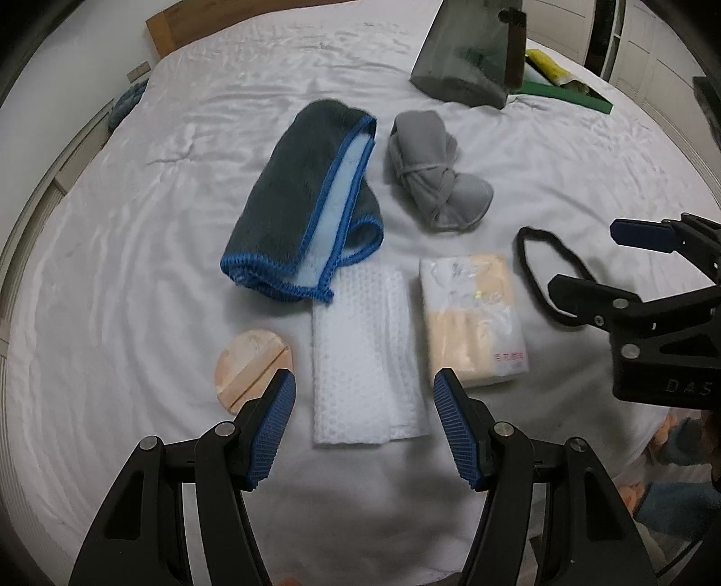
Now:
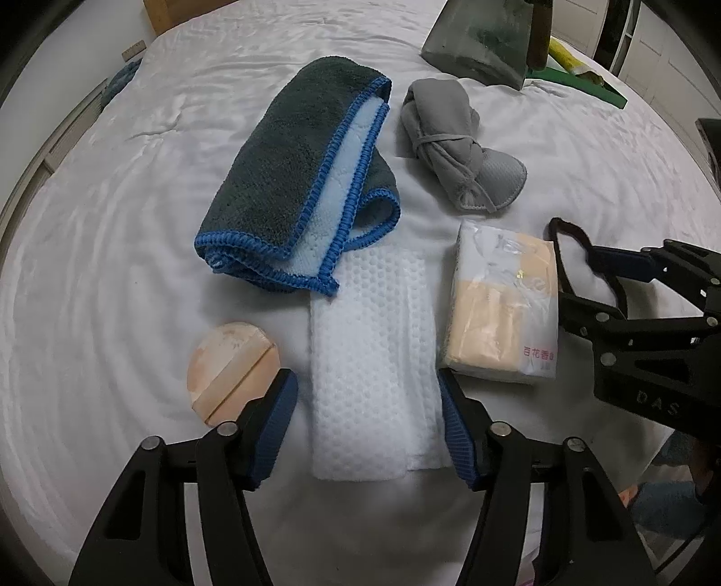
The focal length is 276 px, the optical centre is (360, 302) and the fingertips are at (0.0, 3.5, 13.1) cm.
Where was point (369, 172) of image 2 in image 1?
[357, 202]
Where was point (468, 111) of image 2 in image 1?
[444, 140]
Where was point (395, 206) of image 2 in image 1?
[379, 229]
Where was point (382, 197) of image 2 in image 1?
[368, 223]
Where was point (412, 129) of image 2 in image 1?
[395, 160]
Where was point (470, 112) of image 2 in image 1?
[446, 141]
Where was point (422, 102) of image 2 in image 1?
[404, 135]
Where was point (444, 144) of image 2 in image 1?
[421, 173]
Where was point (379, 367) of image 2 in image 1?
[367, 356]
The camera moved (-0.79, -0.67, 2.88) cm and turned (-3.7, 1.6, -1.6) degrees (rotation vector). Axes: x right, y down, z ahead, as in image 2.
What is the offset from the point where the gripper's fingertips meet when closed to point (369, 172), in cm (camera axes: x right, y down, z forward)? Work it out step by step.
Match in image 1: (357, 202)
Lens distortion: small
Without the rotation = (357, 202) rotated by (3.7, -1.6, 1.6) degrees = (352, 181)
Parallax in x = 352 − 369 = -17 px
Pixels from centre = 352 − 360 = -8 px
Depth = (focal length × move right − pixels from centre × move ahead) / parallax = (276 × (-0.79) − (-8) × 2.88) / (-17) = (-218.04 − (-23.04)) / (-17) = -195 / (-17) = 11.5 cm
Right of the camera ≈ 0.4 cm
Down from the camera ≈ -5.8 cm
Offset = (right, down, depth) − fingertips = (0.4, -5.8, 11.5) − (0.0, 3.5, 13.1) = (0.4, -9.3, -1.6) cm
Between the fingers? no
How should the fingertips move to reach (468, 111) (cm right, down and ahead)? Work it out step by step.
Match in image 1: (444, 140)
Lens distortion: too large to triangulate
Depth ≈ 13.1 cm
Right of the camera ≈ 6.7 cm
Down from the camera ≈ -11.8 cm
Offset = (right, down, depth) − fingertips = (6.7, -11.8, 13.1) − (0.0, 3.5, 13.1) = (6.7, -15.3, 0.0) cm
Between the fingers? no
